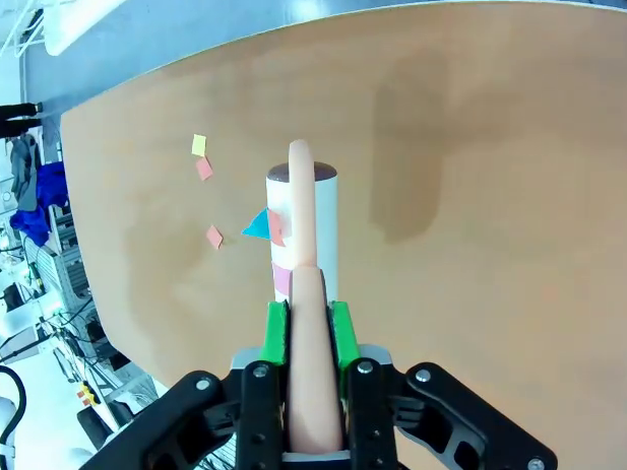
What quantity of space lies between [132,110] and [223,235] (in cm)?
25.2

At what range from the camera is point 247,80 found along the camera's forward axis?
0.346 metres

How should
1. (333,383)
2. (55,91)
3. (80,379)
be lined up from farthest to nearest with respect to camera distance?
1. (55,91)
2. (80,379)
3. (333,383)

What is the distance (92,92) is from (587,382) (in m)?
2.959

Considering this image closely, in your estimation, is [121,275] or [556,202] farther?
[121,275]

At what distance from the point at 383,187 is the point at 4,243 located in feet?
12.229

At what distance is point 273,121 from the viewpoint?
1.115ft

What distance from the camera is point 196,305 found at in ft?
1.668

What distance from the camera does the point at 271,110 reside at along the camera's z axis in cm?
33.8

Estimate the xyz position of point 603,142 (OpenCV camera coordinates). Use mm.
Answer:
(194, -63, 187)

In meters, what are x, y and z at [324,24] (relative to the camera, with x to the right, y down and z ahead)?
(0.009, -0.181, 0.282)

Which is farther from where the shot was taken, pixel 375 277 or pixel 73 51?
pixel 73 51

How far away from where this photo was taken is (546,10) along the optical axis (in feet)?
0.596

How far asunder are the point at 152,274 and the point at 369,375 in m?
0.542

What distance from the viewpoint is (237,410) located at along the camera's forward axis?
10.0cm

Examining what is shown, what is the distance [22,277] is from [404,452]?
8.388 ft

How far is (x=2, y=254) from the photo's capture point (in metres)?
2.605

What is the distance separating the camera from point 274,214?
17.8 centimetres

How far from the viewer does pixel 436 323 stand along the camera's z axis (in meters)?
0.298

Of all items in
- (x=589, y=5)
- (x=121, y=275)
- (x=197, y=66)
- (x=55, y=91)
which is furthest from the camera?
(x=55, y=91)

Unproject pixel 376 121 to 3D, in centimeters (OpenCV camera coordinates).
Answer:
(5.0, -9.1, 28.2)

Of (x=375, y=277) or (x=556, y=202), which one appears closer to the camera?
(x=556, y=202)

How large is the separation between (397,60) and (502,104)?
0.086m
